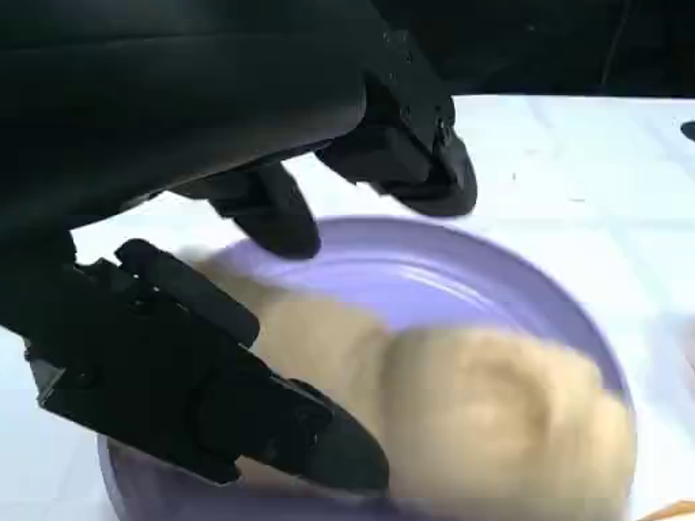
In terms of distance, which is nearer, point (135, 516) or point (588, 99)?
point (135, 516)

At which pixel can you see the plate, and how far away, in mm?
[476,259], 272 mm

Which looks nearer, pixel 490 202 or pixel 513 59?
pixel 490 202

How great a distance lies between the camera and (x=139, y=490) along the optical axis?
179 mm

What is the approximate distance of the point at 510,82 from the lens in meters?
0.739

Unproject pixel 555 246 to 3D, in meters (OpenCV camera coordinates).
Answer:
(0.123, -0.008, 0.312)

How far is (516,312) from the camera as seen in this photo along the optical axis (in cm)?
25.1

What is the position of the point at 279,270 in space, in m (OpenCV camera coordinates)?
(-0.035, 0.005, 0.282)

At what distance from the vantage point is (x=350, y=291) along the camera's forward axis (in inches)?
10.75

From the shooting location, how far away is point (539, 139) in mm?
423

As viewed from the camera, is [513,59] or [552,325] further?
[513,59]

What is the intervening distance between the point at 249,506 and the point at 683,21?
0.781 metres

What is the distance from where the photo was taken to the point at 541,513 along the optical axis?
0.150 meters

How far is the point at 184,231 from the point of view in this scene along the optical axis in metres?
0.334

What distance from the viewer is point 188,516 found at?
0.180 m

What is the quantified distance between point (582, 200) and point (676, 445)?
185mm

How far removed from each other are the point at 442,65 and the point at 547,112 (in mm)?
317

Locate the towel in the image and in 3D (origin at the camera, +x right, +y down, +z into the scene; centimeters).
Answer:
(505,437), at (4.5, 5.1, 15.2)

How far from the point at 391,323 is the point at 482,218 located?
11.7 centimetres
